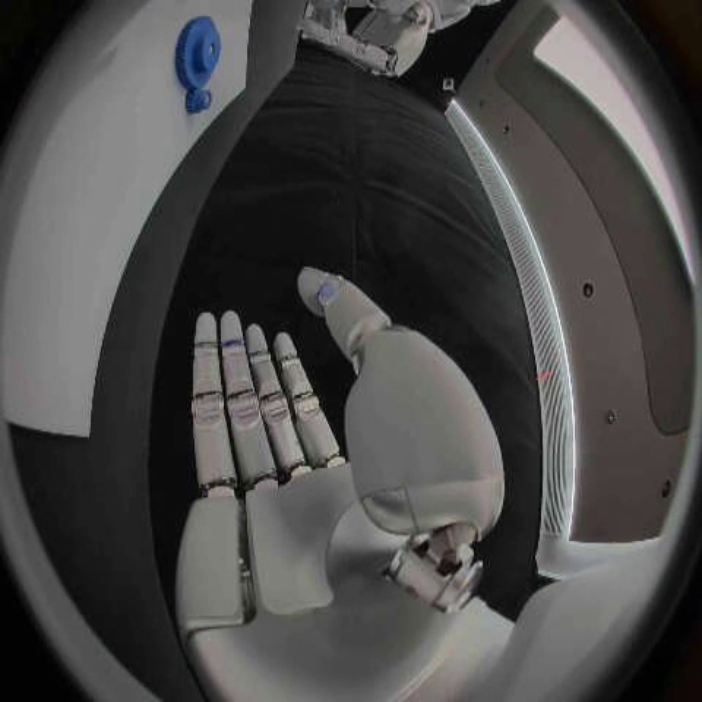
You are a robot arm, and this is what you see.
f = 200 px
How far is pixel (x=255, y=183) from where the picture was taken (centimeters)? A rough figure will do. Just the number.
60
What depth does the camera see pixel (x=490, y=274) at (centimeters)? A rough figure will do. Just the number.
94
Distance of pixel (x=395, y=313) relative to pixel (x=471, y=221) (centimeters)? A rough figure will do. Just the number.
93
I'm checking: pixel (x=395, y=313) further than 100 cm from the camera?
No
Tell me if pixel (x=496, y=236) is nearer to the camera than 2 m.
Yes
